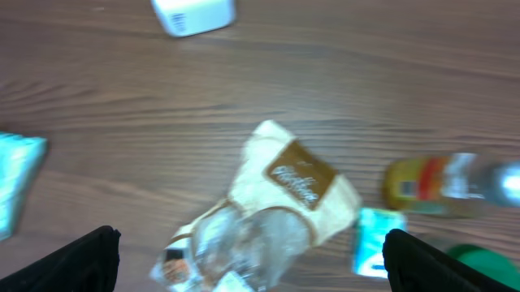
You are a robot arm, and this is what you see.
Would an on-camera flash light the mint-green packet at (22, 150) less strongly than the bottle at (456, 185)?
a. no
b. yes
Answer: b
Does the bottle at (456, 185) miss out on being the less distant of it and the mint-green packet at (22, 150) from the lens?
a. yes
b. no
Answer: b
Shove the bottle at (456, 185) toward the mint-green packet at (22, 150): does it go left or right in this picture?
a. right
b. left
Answer: b
Turned upside down by a half turn, would the image show the bottle at (456, 185) in its right half?
a. no
b. yes
Answer: a
To close the sideways distance to the mint-green packet at (22, 150), should the arm shift right or left as seen by the wrist camera?
a. left
b. right
Answer: a
